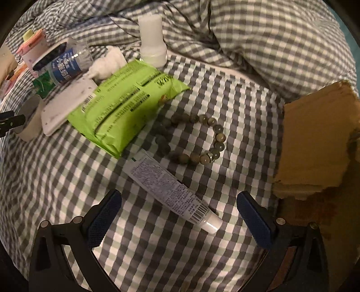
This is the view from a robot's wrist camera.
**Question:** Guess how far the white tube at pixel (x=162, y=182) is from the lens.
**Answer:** It's 5 inches away.

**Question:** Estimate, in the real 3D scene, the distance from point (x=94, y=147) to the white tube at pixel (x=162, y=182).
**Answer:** Straight line: 4 inches.

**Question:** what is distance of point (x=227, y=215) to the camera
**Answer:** The depth is 5 inches.

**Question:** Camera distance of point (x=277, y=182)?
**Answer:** Maybe 4 inches.

